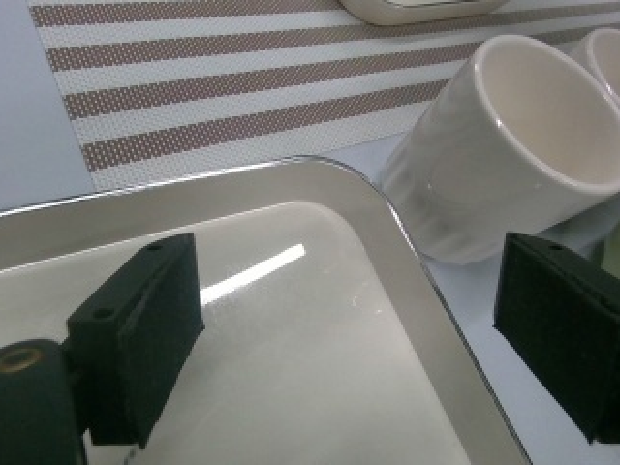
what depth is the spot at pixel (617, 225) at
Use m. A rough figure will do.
0.19 meters
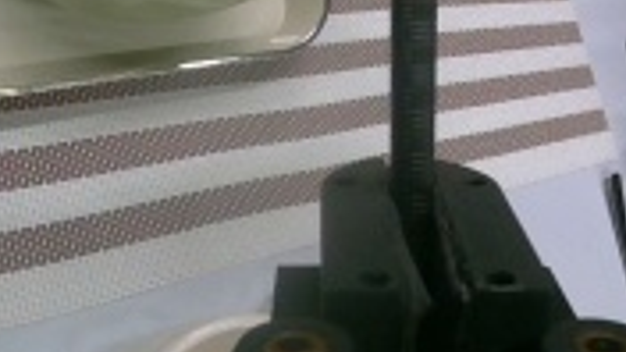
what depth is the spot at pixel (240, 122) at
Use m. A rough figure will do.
0.26 meters
